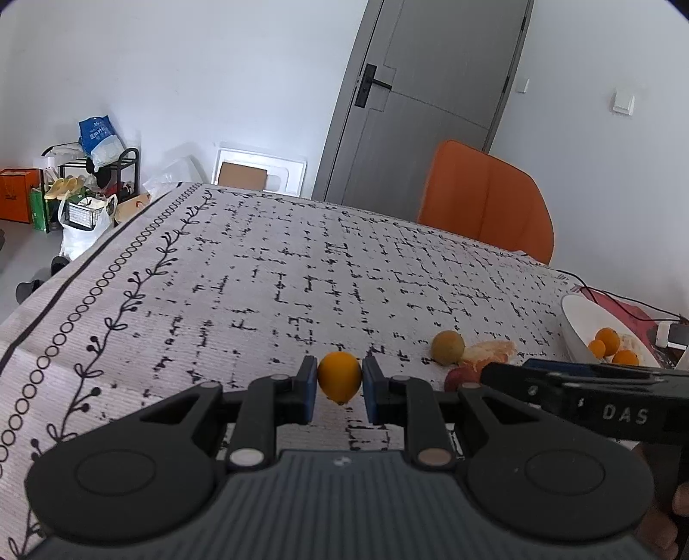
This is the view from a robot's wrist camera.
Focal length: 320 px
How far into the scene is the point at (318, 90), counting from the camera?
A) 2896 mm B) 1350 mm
B
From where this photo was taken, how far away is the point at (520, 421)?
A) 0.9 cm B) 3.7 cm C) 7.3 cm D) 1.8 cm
C
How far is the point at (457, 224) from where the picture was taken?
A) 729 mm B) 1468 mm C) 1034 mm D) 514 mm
A
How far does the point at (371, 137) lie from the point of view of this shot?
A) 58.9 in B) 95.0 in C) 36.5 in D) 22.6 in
A
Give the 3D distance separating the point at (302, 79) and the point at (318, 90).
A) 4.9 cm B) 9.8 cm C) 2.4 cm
B
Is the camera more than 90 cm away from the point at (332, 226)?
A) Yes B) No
B
